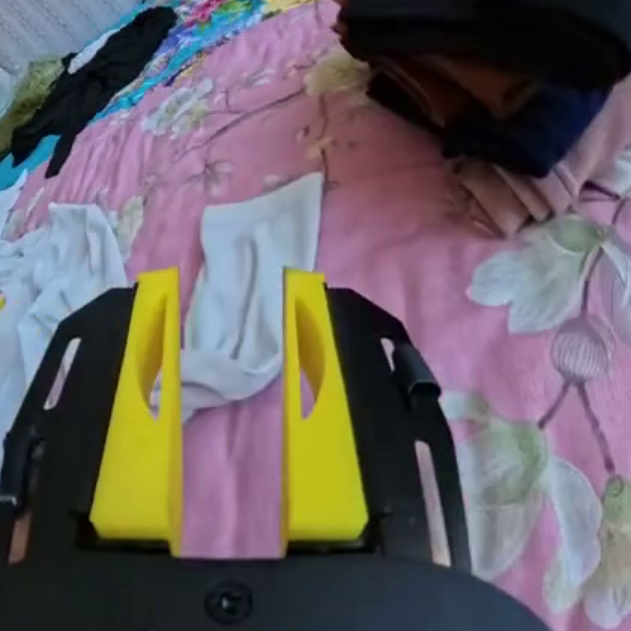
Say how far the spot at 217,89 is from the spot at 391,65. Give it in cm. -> about 34.9 cm
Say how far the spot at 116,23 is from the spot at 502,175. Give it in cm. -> about 206.6 cm
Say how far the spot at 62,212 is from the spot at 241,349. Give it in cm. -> about 46.4 cm
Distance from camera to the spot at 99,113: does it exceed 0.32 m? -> yes
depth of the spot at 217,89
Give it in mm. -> about 545 mm
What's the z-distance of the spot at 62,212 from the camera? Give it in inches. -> about 22.4 in
